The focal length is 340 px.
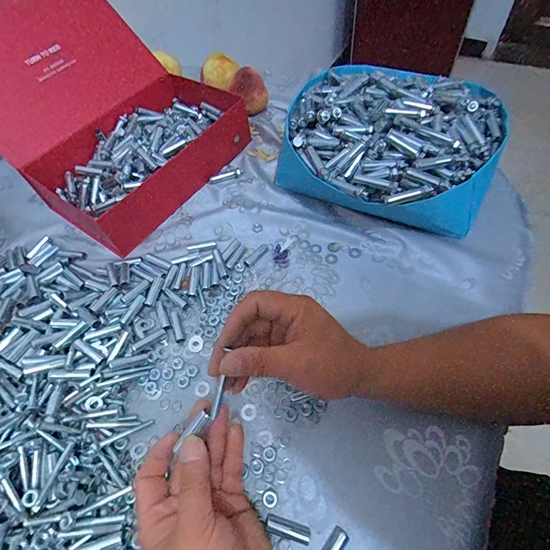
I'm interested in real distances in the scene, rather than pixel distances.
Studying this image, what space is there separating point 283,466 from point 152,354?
18.6 centimetres

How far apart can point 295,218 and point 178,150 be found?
206 mm

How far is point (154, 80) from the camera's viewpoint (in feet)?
1.905

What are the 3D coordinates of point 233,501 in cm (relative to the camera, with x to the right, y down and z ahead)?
(-3.4, 18.6, 28.1)

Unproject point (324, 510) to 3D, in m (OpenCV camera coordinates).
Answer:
(0.044, 0.210, 0.306)

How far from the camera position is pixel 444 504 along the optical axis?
12.00 inches

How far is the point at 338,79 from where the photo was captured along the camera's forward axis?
0.526 metres

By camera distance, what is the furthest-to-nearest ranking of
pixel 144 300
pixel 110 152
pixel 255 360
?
pixel 110 152, pixel 144 300, pixel 255 360

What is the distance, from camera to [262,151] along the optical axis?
0.584 metres

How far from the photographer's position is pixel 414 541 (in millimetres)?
290

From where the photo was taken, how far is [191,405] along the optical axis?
36.6 cm

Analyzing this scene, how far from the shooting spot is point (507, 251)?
0.445 m

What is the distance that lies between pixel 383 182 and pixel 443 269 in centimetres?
13.5

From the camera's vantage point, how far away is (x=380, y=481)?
317 millimetres

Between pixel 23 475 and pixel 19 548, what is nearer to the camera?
pixel 19 548

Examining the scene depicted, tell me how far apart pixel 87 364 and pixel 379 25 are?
671 mm

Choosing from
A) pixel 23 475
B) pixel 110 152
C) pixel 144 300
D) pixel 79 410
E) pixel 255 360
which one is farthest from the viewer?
pixel 110 152

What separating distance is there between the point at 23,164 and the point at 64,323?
261 millimetres

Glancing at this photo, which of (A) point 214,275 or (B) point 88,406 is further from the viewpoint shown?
(A) point 214,275

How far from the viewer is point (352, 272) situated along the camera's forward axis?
1.457 feet

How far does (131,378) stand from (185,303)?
0.104 meters

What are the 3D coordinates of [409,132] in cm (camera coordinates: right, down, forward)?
(16.1, -16.9, 40.9)

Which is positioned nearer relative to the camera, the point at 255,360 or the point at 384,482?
the point at 255,360
